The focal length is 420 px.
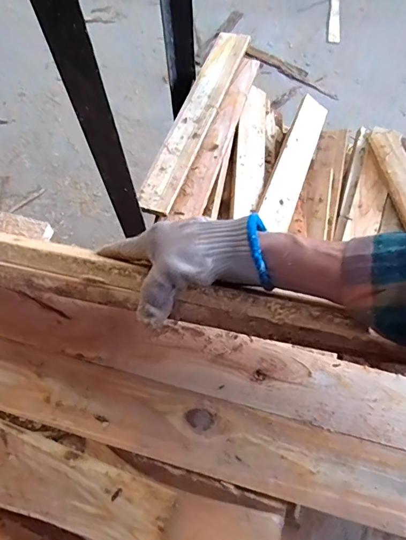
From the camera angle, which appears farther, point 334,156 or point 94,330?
point 334,156

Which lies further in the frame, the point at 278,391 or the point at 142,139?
the point at 142,139

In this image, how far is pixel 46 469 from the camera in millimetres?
393

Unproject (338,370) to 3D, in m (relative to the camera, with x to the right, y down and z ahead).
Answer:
(0.140, 0.104, 0.439)

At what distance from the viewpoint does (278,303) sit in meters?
0.356

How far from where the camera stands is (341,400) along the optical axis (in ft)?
1.407

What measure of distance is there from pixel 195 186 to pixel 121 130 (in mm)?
1442

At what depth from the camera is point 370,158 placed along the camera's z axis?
3.544 ft

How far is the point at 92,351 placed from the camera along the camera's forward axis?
461mm

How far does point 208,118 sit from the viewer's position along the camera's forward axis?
2.889 feet

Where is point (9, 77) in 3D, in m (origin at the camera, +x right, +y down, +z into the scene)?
(-1.083, -1.077, 2.377)

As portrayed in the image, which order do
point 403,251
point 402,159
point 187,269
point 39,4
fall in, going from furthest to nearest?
1. point 402,159
2. point 39,4
3. point 187,269
4. point 403,251

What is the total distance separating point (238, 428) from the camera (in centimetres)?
42.0

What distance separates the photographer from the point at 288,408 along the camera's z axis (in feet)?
1.403

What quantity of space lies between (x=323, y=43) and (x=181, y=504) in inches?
106.96

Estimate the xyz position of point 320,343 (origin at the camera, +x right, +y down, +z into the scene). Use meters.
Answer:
(0.098, 0.062, 0.355)

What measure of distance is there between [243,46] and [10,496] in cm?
95.6

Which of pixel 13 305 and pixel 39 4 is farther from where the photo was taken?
pixel 13 305

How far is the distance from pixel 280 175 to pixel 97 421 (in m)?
0.658

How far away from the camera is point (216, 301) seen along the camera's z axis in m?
0.367

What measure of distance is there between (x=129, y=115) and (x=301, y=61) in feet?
3.487

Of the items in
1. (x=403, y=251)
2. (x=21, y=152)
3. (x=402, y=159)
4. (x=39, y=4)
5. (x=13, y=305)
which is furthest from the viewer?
(x=21, y=152)

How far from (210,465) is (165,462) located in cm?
4.4
